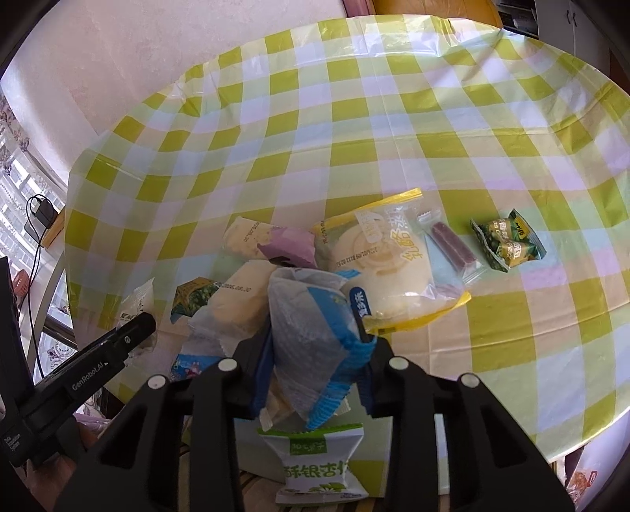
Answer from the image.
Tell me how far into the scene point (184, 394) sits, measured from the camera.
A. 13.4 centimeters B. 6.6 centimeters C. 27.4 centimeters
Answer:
B
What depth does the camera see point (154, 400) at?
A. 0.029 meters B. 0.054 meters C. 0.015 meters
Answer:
B
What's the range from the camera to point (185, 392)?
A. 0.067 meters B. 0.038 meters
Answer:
A
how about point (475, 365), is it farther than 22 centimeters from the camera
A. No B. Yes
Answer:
A
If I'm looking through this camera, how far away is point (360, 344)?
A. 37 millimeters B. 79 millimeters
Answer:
B
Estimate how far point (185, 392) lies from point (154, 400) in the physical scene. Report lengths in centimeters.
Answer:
1.4 centimeters
